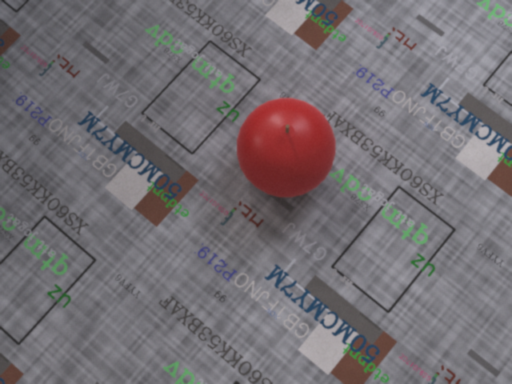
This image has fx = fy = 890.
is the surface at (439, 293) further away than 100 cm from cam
no
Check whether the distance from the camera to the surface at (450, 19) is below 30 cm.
no
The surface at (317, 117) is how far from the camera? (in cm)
62.3 cm
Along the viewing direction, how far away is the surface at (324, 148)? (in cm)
61.8 cm
